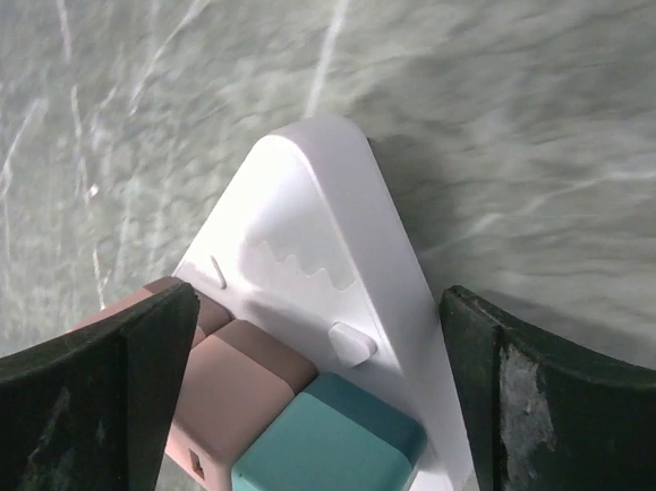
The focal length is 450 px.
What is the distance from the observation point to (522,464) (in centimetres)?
8.6

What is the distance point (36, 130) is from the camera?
1.008ft

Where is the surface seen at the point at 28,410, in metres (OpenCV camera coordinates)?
(-0.048, 0.027, 0.072)

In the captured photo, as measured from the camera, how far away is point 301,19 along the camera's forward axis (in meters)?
0.172

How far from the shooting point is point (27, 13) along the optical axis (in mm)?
281

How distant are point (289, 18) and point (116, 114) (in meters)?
0.131

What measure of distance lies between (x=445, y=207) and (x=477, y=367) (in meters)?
0.062

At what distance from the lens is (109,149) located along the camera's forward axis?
26.3 cm

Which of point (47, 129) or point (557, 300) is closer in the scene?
point (557, 300)

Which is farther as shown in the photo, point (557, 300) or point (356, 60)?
point (356, 60)

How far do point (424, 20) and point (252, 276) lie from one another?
105 mm

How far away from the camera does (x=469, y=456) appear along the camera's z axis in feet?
0.487

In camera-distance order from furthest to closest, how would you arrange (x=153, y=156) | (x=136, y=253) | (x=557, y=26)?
(x=136, y=253) → (x=153, y=156) → (x=557, y=26)

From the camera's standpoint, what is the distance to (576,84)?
0.413ft

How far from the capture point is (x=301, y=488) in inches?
4.75

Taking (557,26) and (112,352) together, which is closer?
(112,352)

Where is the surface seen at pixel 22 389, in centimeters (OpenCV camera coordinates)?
(-4.9, 2.3, 7.2)

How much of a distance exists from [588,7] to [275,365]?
0.475 ft

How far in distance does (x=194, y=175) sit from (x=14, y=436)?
171 millimetres

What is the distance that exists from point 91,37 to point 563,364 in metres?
0.282

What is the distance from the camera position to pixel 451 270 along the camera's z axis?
159 mm

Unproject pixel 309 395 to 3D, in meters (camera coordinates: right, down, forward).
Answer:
(-0.006, 0.048, 0.143)

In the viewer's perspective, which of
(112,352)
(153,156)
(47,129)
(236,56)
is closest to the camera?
(112,352)
